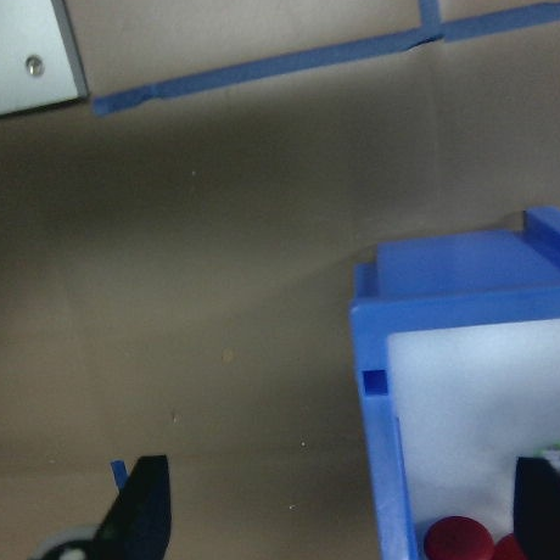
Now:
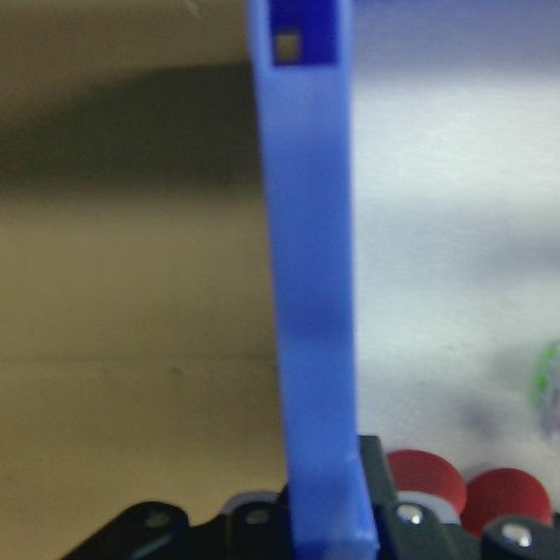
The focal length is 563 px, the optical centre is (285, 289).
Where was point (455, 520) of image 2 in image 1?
on the gripper
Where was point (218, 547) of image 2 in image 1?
on the gripper
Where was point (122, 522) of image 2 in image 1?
on the gripper
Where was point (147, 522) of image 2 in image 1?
on the gripper
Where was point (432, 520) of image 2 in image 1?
on the gripper
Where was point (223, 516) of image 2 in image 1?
on the gripper
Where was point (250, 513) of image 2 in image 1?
on the gripper
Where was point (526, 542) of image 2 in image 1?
on the gripper
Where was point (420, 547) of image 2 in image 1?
on the gripper
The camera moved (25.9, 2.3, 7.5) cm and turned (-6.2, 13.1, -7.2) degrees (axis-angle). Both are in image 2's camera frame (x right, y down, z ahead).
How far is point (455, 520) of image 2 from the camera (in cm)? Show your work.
In image 1: it moves with the camera, so can't triangulate
Depth ≈ 11.6 cm
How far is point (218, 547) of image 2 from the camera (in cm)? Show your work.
In image 1: it moves with the camera, so can't triangulate
Depth ≈ 10.3 cm
